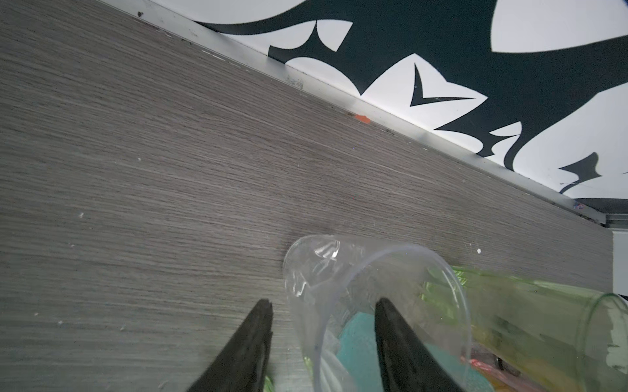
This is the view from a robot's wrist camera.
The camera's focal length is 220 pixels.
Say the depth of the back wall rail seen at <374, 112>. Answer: It's roughly 27.8 centimetres from the lens.
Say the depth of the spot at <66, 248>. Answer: It's roughly 16.4 centimetres from the lens.
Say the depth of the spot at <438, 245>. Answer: It's roughly 29.3 centimetres from the lens.
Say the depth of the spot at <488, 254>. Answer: It's roughly 32.6 centimetres from the lens.
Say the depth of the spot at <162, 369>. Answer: It's roughly 17.9 centimetres from the lens.
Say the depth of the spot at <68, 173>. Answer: It's roughly 16.8 centimetres from the lens.
